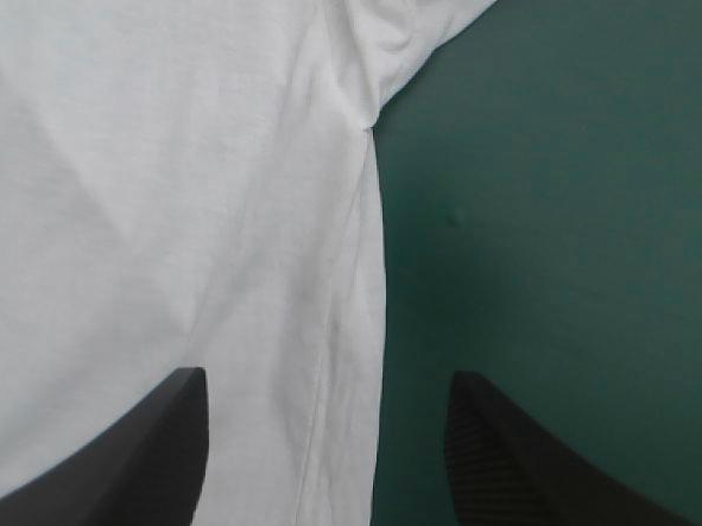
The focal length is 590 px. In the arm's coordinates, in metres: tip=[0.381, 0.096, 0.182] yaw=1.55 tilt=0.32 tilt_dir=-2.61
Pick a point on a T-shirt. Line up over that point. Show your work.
T-shirt: pixel (162, 196)
Spot straight below the gripper: (368, 322)
Offset right in the image ≈ -0.078 m
Offset up in the image ≈ 0.045 m
Image right, in the arm's axes = (cos(yaw), sin(yaw)) = (cos(1.55), sin(1.55)) = (0.021, 1.000)
Image up, in the arm's axes = (-sin(yaw), cos(yaw)) = (-1.000, 0.021)
Move = offset right × image right + offset up × image up = -0.078 × (0.021, 1.000) + 0.045 × (-1.000, 0.021) = (-0.047, -0.077) m
New position = tip + move = (0.381, 0.096) + (-0.047, -0.077) = (0.334, 0.019) m
Length of the move = √((-0.047)² + (-0.077)²) = 0.090 m
Already lined up (within 0.02 m)? 0.090 ≥ 0.02, so no
